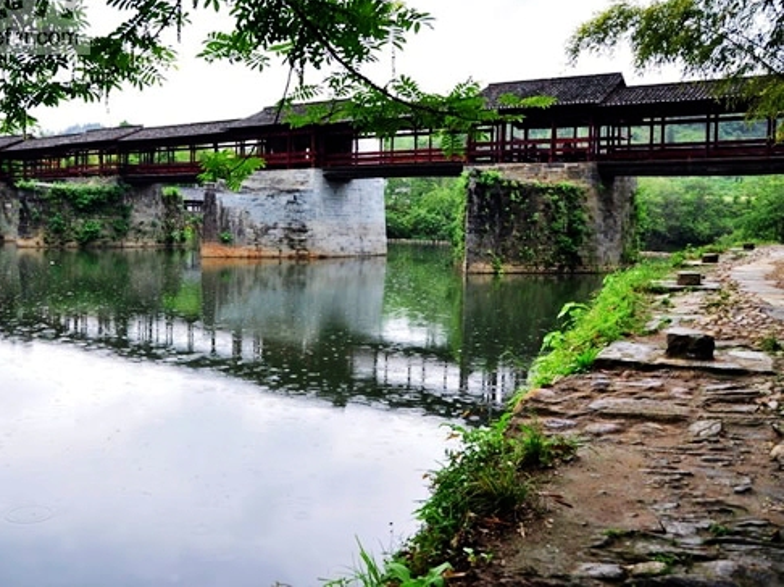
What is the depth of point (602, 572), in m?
2.473
